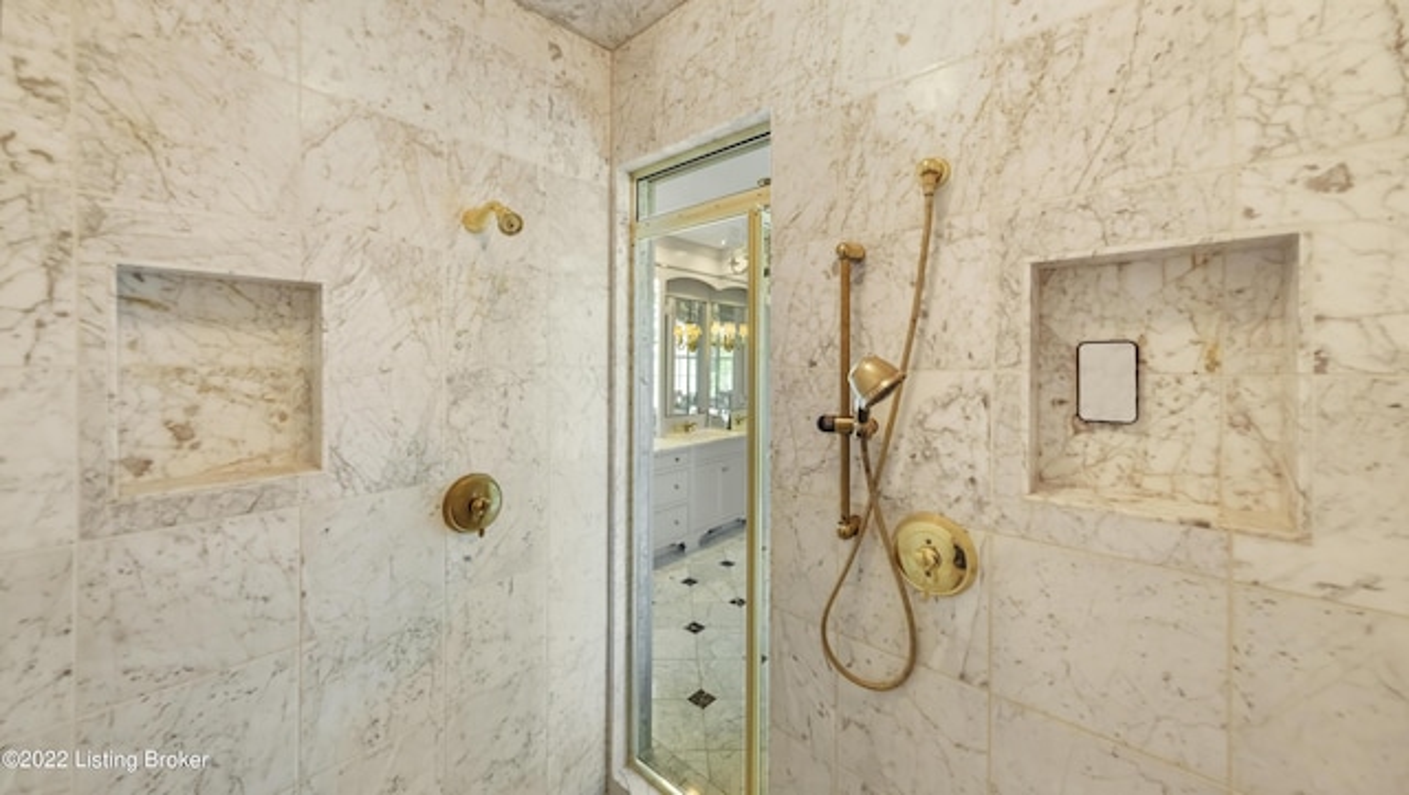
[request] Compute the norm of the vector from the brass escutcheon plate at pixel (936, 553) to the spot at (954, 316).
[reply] Looks like 0.463m.
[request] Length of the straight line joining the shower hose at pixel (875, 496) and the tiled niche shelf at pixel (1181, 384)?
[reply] It's about 0.551m.
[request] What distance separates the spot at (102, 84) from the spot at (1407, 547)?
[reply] roughly 2.167m
